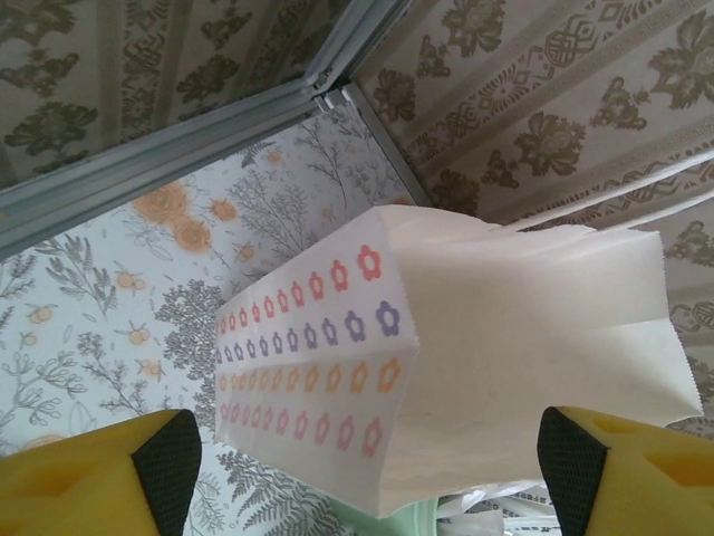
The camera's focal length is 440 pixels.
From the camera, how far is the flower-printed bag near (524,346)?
roughly 22.1cm
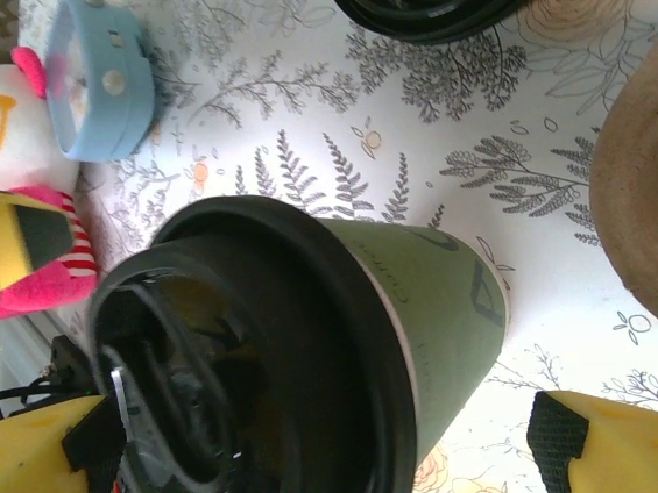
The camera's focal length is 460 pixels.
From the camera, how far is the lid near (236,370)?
roughly 8.4cm
